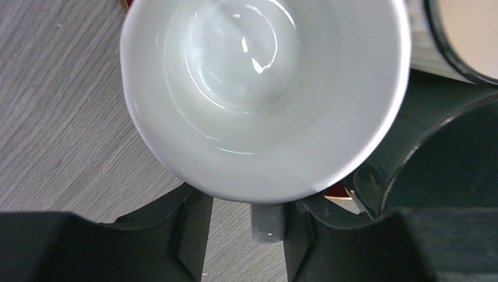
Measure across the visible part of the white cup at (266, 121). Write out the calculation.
Real span: about 9.1 cm
Endpoints: (133, 121), (392, 121)
Span in the image = 392 - 133 = 259 px
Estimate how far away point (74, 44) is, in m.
0.145
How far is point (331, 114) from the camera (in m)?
0.098
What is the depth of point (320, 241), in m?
0.064
